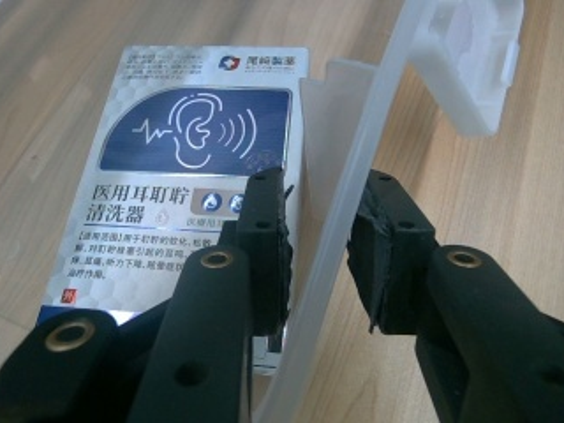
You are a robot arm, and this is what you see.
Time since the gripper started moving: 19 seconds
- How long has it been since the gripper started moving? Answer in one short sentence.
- It has been 19 seconds since the gripper started moving.
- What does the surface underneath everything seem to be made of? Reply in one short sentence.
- It seems to be made of wood, with a light brown grain.
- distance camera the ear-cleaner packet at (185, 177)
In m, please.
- 0.149 m
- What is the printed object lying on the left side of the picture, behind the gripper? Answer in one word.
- Box
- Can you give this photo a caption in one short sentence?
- A black gripper reaches around a translucent edge beside packaging with an ear drawing.
